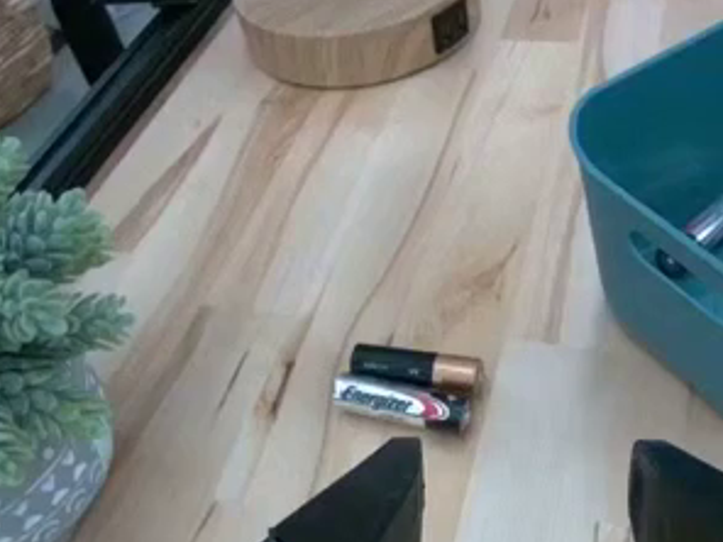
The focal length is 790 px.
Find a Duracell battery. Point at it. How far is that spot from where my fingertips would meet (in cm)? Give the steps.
Where the fingertips would meet: at (532, 477), depth: about 11.0 cm
Duracell battery: at (448, 372), depth: about 28.4 cm
Ahead = object depth - fingertip depth = 28.4 - 11.0 = 17.4 cm
Right of the fingertips: about -1.4 cm
Down from the fingertips: about -0.7 cm
Distance = sqrt(ahead^2 + right^2 + down^2) = sqrt(17.4^2 + (-1.4)^2 + (-0.7)^2) = 17.5 cm
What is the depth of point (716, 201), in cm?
32.5
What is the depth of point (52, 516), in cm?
24.8
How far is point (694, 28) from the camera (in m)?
0.434
